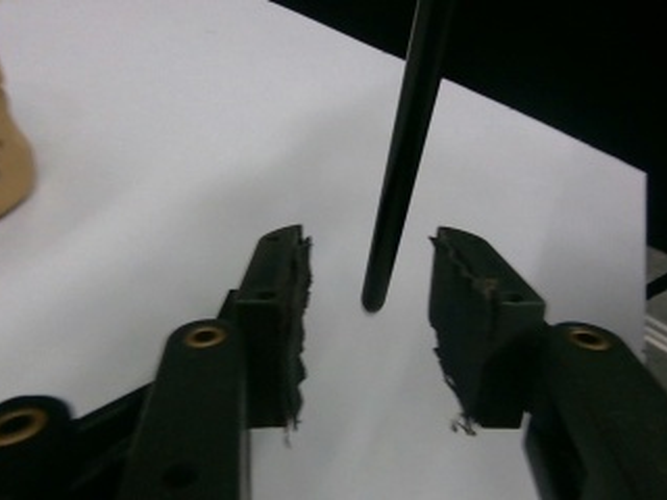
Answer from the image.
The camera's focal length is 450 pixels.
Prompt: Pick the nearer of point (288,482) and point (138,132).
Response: Point (288,482).

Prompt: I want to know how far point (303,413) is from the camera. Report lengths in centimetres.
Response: ~18.5 centimetres.

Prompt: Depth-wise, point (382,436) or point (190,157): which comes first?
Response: Point (382,436).

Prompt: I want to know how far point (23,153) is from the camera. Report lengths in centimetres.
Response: ~20.9 centimetres.

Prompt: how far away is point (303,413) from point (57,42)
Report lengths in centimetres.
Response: ~31.5 centimetres.

